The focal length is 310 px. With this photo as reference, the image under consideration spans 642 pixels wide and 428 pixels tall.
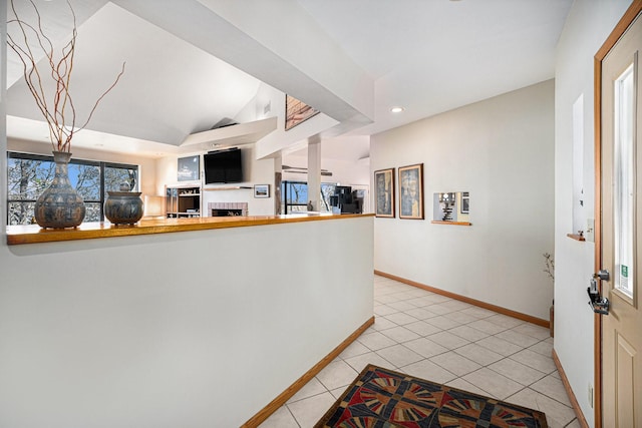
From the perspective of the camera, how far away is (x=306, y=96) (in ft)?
8.71

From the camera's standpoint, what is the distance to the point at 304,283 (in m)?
2.40

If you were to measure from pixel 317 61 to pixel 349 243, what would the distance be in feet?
5.55

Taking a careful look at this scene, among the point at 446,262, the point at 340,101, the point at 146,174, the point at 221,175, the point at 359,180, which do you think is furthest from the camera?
the point at 359,180

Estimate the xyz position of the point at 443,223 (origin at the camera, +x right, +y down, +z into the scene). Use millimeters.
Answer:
(1799, 132, 4523)

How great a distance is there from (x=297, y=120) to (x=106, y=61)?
9.38ft

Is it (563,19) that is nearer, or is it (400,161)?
(563,19)

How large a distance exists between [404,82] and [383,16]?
1189 mm

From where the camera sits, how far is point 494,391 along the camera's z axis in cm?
227

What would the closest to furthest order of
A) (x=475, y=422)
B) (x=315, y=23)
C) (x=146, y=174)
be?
(x=475, y=422) → (x=315, y=23) → (x=146, y=174)

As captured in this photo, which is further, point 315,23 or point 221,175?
point 221,175

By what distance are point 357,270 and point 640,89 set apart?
2536 mm

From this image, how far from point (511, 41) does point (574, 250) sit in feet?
5.68

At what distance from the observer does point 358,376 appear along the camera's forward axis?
96.8 inches

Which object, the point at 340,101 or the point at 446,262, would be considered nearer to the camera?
the point at 340,101

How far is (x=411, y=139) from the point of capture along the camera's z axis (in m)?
5.07

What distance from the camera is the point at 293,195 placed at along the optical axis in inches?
398

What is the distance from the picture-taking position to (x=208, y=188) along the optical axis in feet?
23.5

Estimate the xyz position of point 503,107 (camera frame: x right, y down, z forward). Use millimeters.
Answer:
(2236, -1306, 3795)

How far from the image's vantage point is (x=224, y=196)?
22.8 feet

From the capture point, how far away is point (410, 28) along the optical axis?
2375 mm

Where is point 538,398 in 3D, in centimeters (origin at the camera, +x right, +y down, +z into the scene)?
(153, 130, 217)

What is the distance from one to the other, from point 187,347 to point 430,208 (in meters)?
4.09
